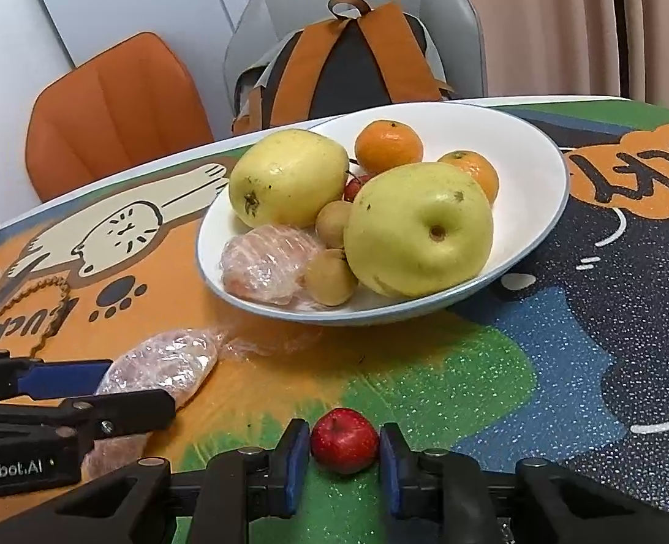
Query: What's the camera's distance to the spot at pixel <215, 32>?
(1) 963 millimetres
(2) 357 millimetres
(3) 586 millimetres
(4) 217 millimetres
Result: 1
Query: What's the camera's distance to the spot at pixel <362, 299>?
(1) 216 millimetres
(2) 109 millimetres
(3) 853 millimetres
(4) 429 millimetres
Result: 1
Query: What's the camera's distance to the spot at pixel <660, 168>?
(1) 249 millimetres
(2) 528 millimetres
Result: 1
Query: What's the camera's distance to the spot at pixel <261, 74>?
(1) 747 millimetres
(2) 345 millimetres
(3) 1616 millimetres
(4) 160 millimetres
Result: 1
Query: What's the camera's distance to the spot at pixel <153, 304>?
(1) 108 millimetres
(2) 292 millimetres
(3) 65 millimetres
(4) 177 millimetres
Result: 2
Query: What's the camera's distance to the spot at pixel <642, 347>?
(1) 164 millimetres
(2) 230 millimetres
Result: 1
